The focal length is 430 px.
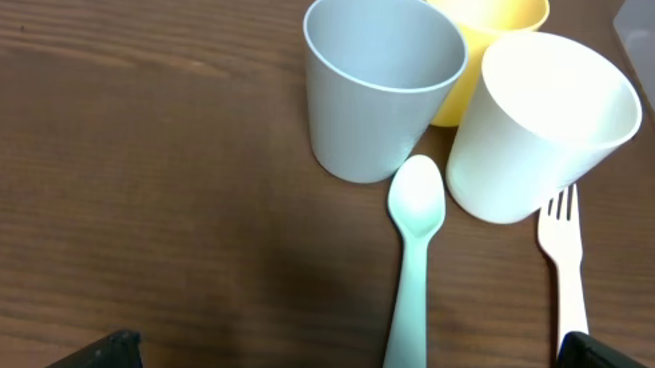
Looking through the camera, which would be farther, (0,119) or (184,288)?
(0,119)

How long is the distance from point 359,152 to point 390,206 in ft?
0.119

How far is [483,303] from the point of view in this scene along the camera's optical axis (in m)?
0.219

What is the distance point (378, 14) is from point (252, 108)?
9.9 cm

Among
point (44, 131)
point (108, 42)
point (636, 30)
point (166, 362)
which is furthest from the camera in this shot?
point (636, 30)

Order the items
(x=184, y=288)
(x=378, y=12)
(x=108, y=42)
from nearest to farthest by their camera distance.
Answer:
(x=184, y=288), (x=378, y=12), (x=108, y=42)

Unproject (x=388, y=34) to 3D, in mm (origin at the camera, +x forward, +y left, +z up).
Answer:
(237, -34, 81)

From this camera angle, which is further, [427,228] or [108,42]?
[108,42]

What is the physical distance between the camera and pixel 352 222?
0.238m

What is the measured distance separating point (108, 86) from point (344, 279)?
192 millimetres

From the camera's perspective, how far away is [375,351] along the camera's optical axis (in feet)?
0.651

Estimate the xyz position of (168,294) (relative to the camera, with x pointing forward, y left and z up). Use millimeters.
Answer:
(204, 75, -52)

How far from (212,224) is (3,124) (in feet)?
0.450

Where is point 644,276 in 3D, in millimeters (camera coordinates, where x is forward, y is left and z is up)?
(239, -183, -53)

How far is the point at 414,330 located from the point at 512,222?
9.7 centimetres

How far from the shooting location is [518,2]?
0.253m

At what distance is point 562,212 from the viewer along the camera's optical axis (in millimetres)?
256

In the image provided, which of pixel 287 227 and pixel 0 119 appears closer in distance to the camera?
pixel 287 227

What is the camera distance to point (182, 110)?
27.3cm

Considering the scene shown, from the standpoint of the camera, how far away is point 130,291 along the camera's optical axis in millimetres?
203

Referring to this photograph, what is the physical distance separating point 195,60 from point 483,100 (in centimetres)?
19.7

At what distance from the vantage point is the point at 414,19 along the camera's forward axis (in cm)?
22.7

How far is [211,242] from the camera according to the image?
22.2 cm
